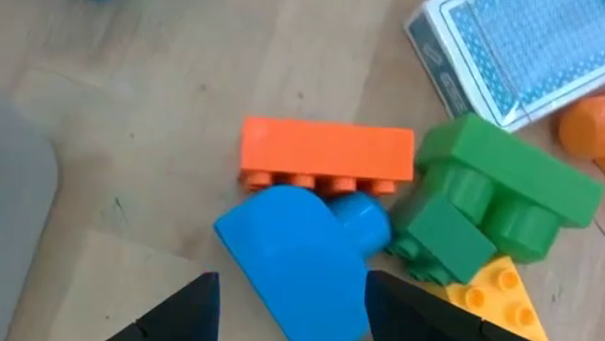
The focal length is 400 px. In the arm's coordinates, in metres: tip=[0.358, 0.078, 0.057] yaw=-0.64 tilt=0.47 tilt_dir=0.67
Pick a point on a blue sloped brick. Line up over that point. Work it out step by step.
Blue sloped brick: at (301, 272)
Spot straight below the gripper: (272, 278)
Gap right in the image ~ 0.011 m
Gap up in the image ~ 0.002 m
Image right, in the arm's axes = (cos(yaw), sin(yaw)) = (cos(-0.64), sin(-0.64)) = (0.802, -0.597)
Image up, in the arm's axes = (-sin(yaw), cos(yaw)) = (0.597, 0.802)
Move = gap right * image right + gap up * image up = 0.011 * (0.802, -0.597) + 0.002 * (0.597, 0.802) = (0.010, -0.005) m
Goal = tip + move = (0.358, 0.078) + (0.010, -0.005) = (0.368, 0.073) m
Length of the move = sqrt(0.010**2 + (-0.005)**2) = 0.011 m
Lined up to begin with (within 0.02 m)? 0.011 < 0.02, so yes
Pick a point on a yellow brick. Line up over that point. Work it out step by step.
Yellow brick: at (495, 302)
Spot straight below the gripper: (272, 278)
Gap right in the image ~ 0.091 m
Gap up in the image ~ -0.011 m
Image right, in the arm's axes = (cos(yaw), sin(yaw)) = (cos(-0.64), sin(-0.64)) = (0.802, -0.597)
Image up, in the arm's axes = (-sin(yaw), cos(yaw)) = (0.597, 0.802)
Move = gap right * image right + gap up * image up = 0.091 * (0.802, -0.597) + (-0.011) * (0.597, 0.802) = (0.066, -0.063) m
Goal = tip + move = (0.358, 0.078) + (0.066, -0.063) = (0.424, 0.015) m
Length of the move = sqrt(0.066**2 + (-0.063)**2) = 0.091 m
Lined up to begin with (within 0.02 m)? 0.091 >= 0.02, so no
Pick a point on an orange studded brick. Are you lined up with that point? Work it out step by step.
Orange studded brick: at (325, 155)
Spot straight below the gripper: (272, 278)
Gap right in the image ~ 0.020 m
Gap up in the image ~ 0.044 m
Image right, in the arm's axes = (cos(yaw), sin(yaw)) = (cos(-0.64), sin(-0.64)) = (0.802, -0.597)
Image up, in the arm's axes = (-sin(yaw), cos(yaw)) = (0.597, 0.802)
Move = gap right * image right + gap up * image up = 0.020 * (0.802, -0.597) + 0.044 * (0.597, 0.802) = (0.042, 0.023) m
Goal = tip + move = (0.358, 0.078) + (0.042, 0.023) = (0.400, 0.101) m
Length of the move = sqrt(0.042**2 + 0.023**2) = 0.048 m
Lined up (within 0.02 m)? 0.048 >= 0.02, so no
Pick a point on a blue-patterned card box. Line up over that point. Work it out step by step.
Blue-patterned card box: at (521, 50)
Spot straight below the gripper: (272, 278)
Gap right in the image ~ 0.111 m
Gap up in the image ~ 0.094 m
Image right, in the arm's axes = (cos(yaw), sin(yaw)) = (cos(-0.64), sin(-0.64)) = (0.802, -0.597)
Image up, in the arm's axes = (-sin(yaw), cos(yaw)) = (0.597, 0.802)
Move = gap right * image right + gap up * image up = 0.111 * (0.802, -0.597) + 0.094 * (0.597, 0.802) = (0.145, 0.009) m
Goal = tip + move = (0.358, 0.078) + (0.145, 0.009) = (0.503, 0.087) m
Length of the move = sqrt(0.145**2 + 0.009**2) = 0.145 m
Lined up to begin with (within 0.02 m)? 0.145 >= 0.02, so no
